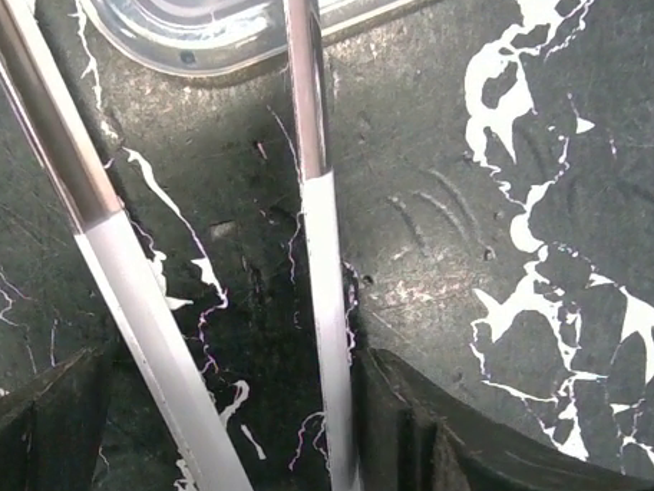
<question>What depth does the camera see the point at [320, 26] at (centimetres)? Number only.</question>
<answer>14.3</answer>
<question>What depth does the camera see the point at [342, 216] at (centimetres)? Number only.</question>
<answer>15.2</answer>
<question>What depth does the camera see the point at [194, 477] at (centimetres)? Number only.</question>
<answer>15.8</answer>
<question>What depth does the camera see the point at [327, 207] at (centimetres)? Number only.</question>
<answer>15.1</answer>
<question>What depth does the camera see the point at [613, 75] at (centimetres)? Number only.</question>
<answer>15.5</answer>
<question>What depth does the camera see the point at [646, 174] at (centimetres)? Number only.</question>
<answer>16.1</answer>
